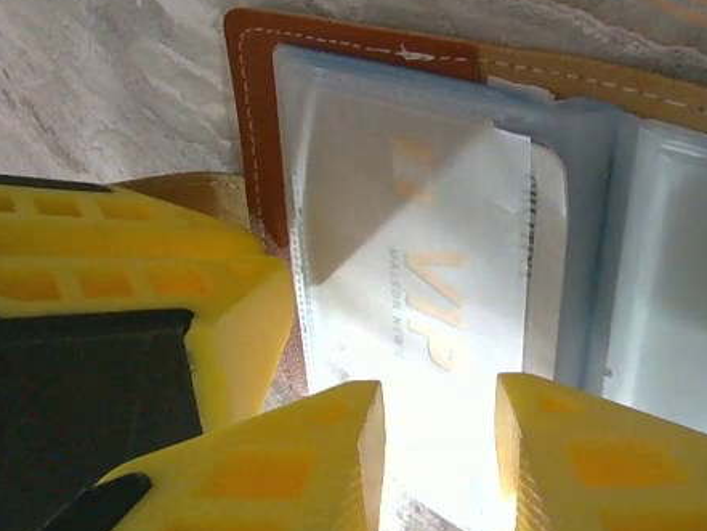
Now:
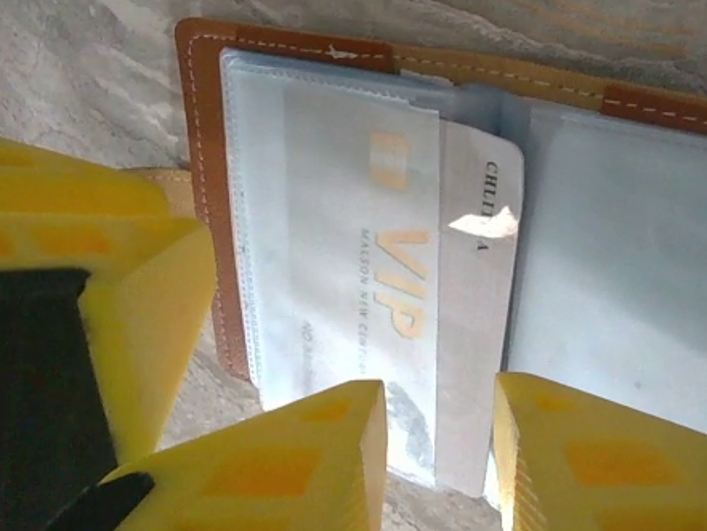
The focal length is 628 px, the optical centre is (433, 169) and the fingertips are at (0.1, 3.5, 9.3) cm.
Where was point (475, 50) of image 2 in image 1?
[578, 54]
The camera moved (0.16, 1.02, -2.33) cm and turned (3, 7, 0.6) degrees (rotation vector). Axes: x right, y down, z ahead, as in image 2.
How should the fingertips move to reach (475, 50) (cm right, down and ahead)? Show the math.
In image 1: (578, 54)
Lens distortion: small
With the camera's turn undone = (578, 54) rotated by (-3, -7, -0.6) degrees = (497, 89)
Shift in y = 89 − 50 = 39 px
Pixels from centre = 89 − 169 = -80 px
Depth = (focal length × move down − pixels from centre × move ahead) / shift = (628 × 1.02 − (-80) × (-2.33)) / 39 = (640.56 − 186.4) / 39 = 454.16 / 39 = 11.6 cm
Right of the camera = (x − centre x) × depth / focal length = (475 − 433) × 11.6 / 628 = 0.8 cm
Down from the camera = (y − centre y) × depth / focal length = (50 − 169) × 11.6 / 628 = -2.2 cm
From the fingertips = (right, down, depth) − fingertips = (0.8, -2.2, 11.6) − (0.1, 3.5, 9.3) = (0.7, -5.7, 2.3) cm
Between the fingers? no
